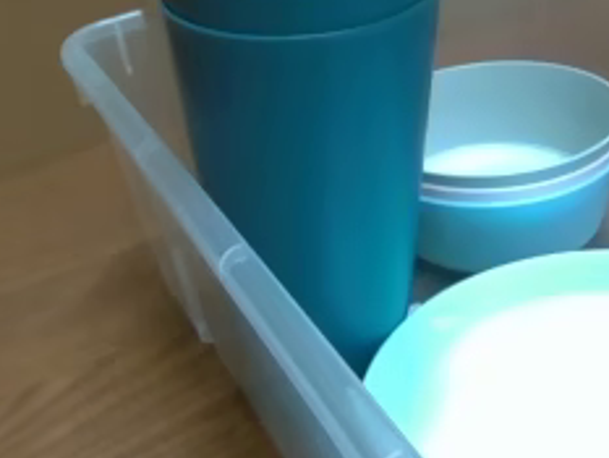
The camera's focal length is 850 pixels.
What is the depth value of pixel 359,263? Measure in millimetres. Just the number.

291

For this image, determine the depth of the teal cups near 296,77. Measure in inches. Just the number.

9.4

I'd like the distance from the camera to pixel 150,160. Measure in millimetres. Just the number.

283

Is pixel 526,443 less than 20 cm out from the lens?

no

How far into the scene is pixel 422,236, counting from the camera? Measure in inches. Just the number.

15.2

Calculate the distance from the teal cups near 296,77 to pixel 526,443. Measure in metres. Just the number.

0.151

